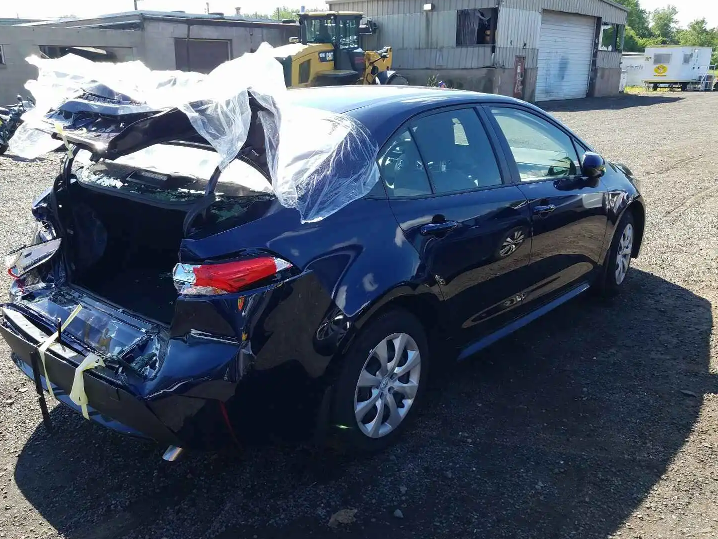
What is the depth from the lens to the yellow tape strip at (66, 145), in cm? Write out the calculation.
Opposite edges: (56, 121), (67, 156)
Real size parallel to the image plane: about 15.6 cm
Size in the image = sqrt((67 - 56)^2 + (156 - 121)^2) = 37 px
Focal length: about 640 px
Distance from the camera = focal length * real size / size in the image = 640 * 15.6 / 37 = 269.8 cm
